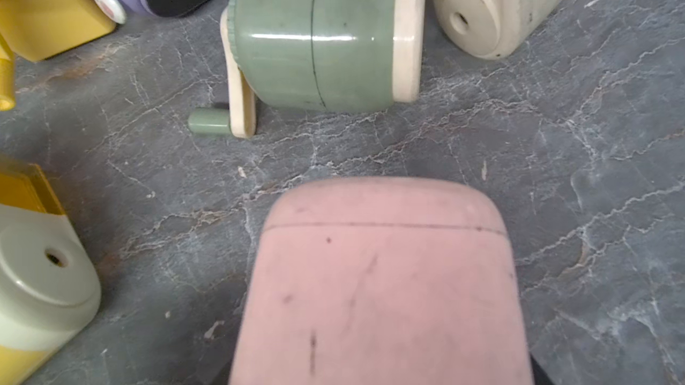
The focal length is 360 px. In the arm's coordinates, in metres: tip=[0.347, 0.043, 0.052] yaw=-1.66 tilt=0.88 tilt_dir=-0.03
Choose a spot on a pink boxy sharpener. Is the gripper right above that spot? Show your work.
Pink boxy sharpener: at (378, 310)
Going straight down, the gripper lands at: (387, 356)
Offset right in the picture ≈ 0.000 m
Offset up in the picture ≈ 0.010 m
Picture right, in the arm's axes = (cos(yaw), sin(yaw)) = (cos(-1.66), sin(-1.66)) = (-0.089, -0.996)
Picture up, in the arm's axes = (-sin(yaw), cos(yaw)) = (0.996, -0.089)
Move = offset right * picture right + offset up * picture up = 0.000 * (-0.089, -0.996) + 0.010 * (0.996, -0.089) = (0.010, -0.001) m
New position = tip + move = (0.347, 0.043) + (0.010, -0.001) = (0.357, 0.042) m
Length of the move = sqrt(0.010^2 + (-0.001)^2) = 0.010 m
Lined up (within 0.02 m)? 0.010 < 0.02, so yes
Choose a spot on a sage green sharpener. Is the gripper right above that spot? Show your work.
Sage green sharpener: at (324, 4)
Going straight down, the gripper lands at: (387, 356)
Offset right in the picture ≈ -0.021 m
Offset up in the picture ≈ 0.100 m
Picture right, in the arm's axes = (cos(yaw), sin(yaw)) = (cos(-1.66), sin(-1.66)) = (-0.089, -0.996)
Picture up, in the arm's axes = (-sin(yaw), cos(yaw)) = (0.996, -0.089)
Move = offset right * picture right + offset up * picture up = -0.021 * (-0.089, -0.996) + 0.100 * (0.996, -0.089) = (0.101, 0.012) m
New position = tip + move = (0.347, 0.043) + (0.101, 0.012) = (0.448, 0.055) m
Length of the move = sqrt(0.101^2 + 0.012^2) = 0.102 m
Lined up (within 0.02 m)? 0.102 >= 0.02, so no
